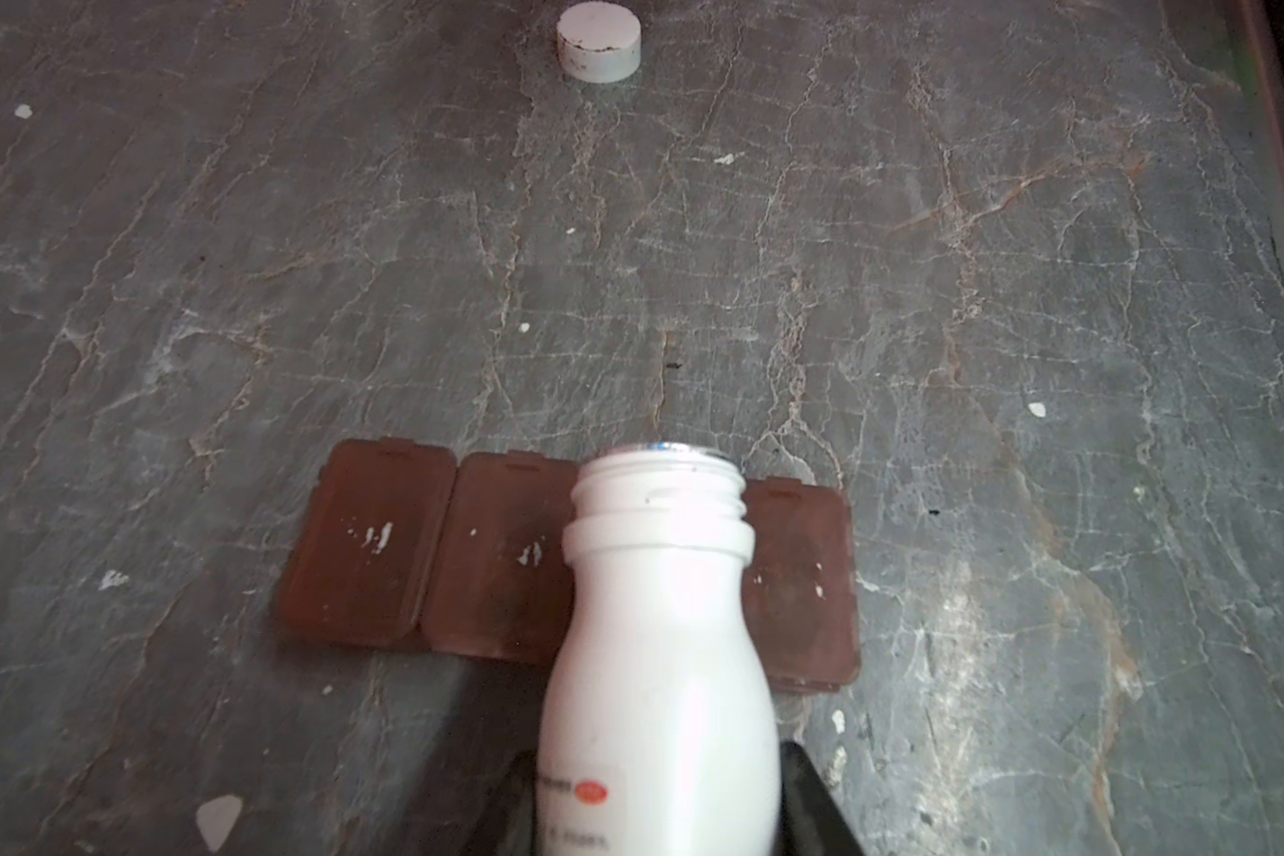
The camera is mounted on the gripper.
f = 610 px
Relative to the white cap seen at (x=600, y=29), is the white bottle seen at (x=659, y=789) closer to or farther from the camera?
Closer
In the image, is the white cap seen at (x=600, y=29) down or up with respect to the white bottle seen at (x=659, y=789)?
Up
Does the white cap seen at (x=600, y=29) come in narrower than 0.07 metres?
Yes
